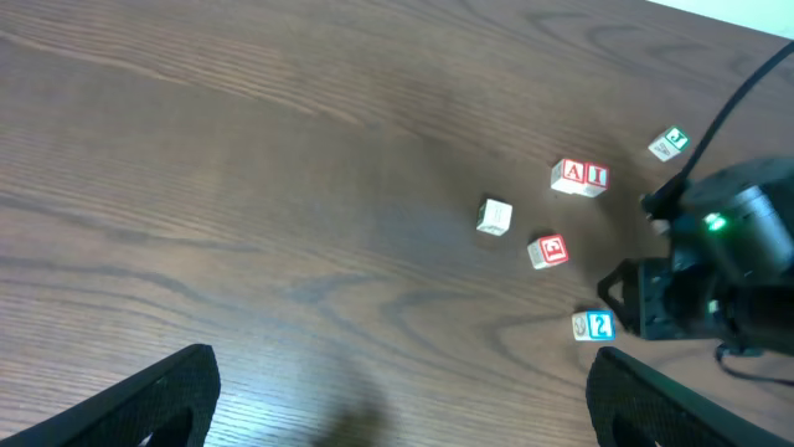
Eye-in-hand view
Q: Confirm or deny: the block at <494, 210> is wider than 5.1 centimetres. Reply YES or NO.
A: NO
